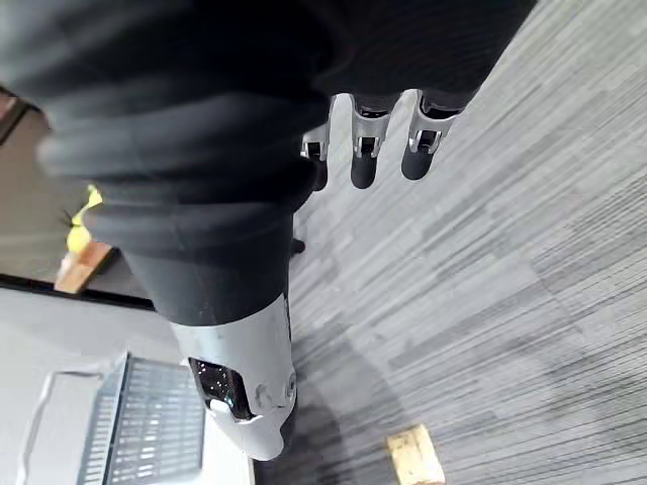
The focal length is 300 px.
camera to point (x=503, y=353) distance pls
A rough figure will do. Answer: About 62 cm from the camera.
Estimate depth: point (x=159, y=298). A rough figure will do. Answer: Depth: 7 cm.
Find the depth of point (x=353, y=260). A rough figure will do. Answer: That's 102 cm.
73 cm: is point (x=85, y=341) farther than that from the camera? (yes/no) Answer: Yes
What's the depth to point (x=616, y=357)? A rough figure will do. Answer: Somewhere near 50 cm.
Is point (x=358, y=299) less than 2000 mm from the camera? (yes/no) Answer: Yes
